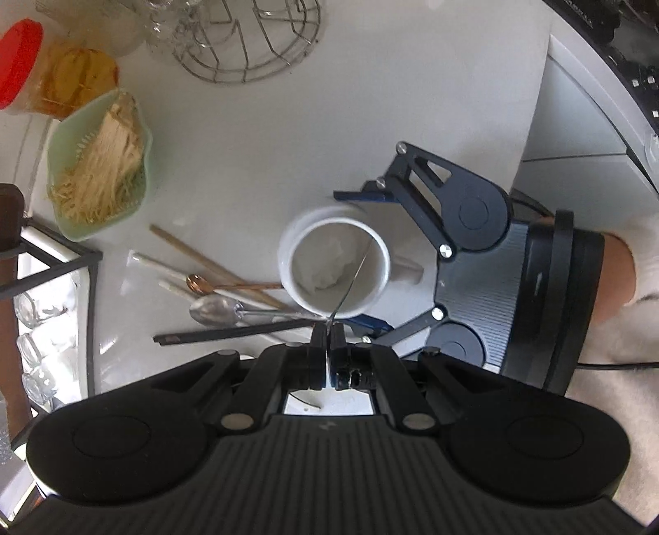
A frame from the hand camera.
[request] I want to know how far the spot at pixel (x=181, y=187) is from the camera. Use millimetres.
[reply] Its depth is about 296 millimetres.
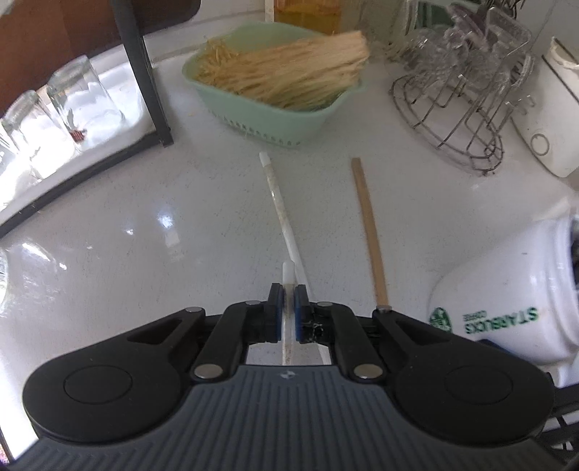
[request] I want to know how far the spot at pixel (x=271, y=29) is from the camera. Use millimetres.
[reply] Its depth is about 224 millimetres.
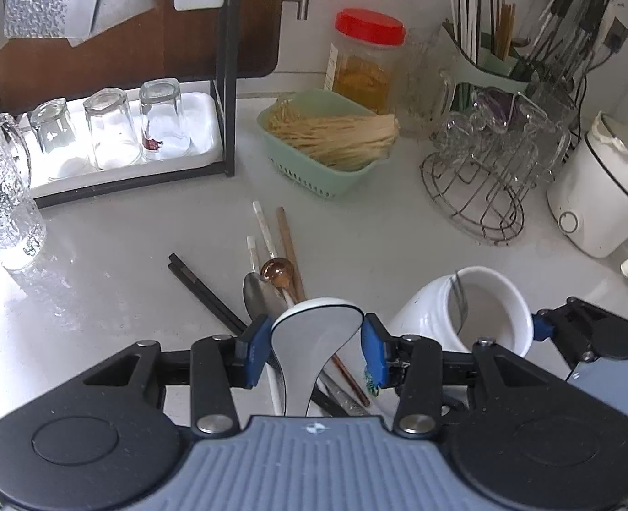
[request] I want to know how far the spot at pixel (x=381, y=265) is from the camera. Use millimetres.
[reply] Its depth is about 341 millimetres.
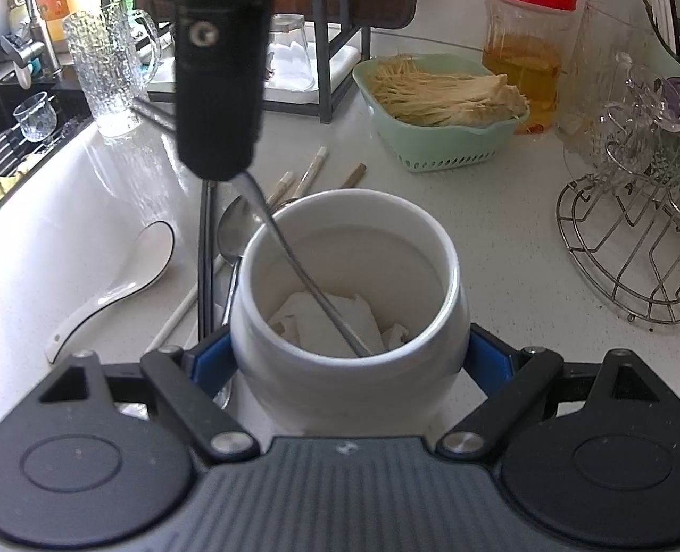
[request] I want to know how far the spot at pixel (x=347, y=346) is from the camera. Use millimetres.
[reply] Its depth is about 135 millimetres.
